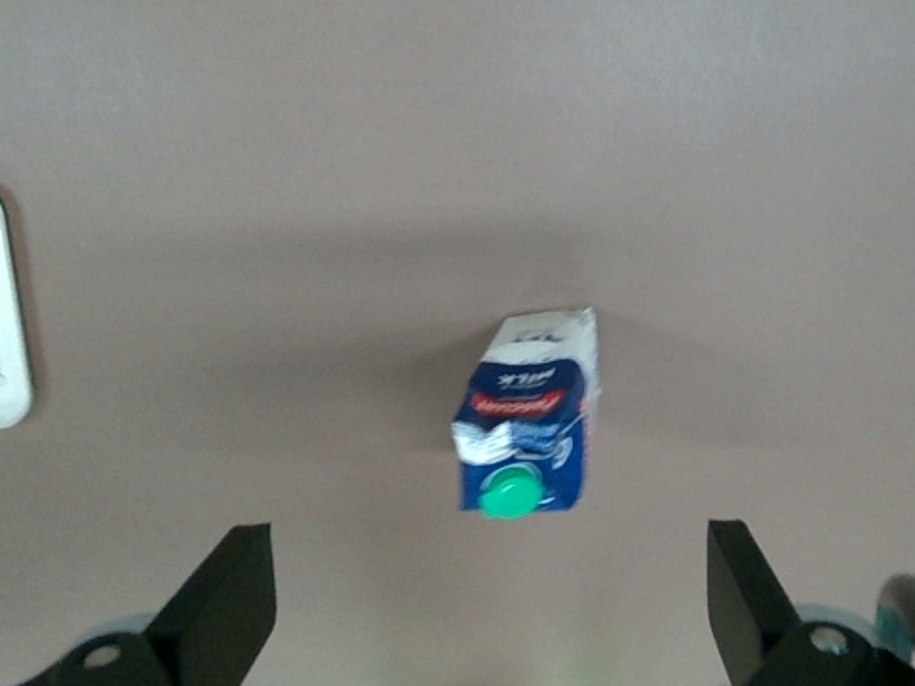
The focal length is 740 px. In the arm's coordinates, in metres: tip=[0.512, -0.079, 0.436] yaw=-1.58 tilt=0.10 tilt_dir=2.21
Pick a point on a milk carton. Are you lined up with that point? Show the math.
Milk carton: pixel (524, 420)
Where the gripper would land: (563, 246)
Offset right in the image ≈ -0.014 m
Offset up in the image ≈ -0.065 m
Image right, in the arm's axes = (cos(yaw), sin(yaw)) = (cos(-1.58), sin(-1.58)) = (-0.009, -1.000)
Image up, in the arm's axes = (-sin(yaw), cos(yaw)) = (1.000, -0.009)
Move = offset right × image right + offset up × image up = -0.014 × (-0.009, -1.000) + (-0.065) × (1.000, -0.009) = (-0.065, 0.015) m
Target = tip + move = (0.512, -0.079) + (-0.065, 0.015) = (0.447, -0.064) m
Distance to move = √((-0.065)² + 0.015²) = 0.067 m
Lined up (within 0.02 m)? 0.067 ≥ 0.02, so no
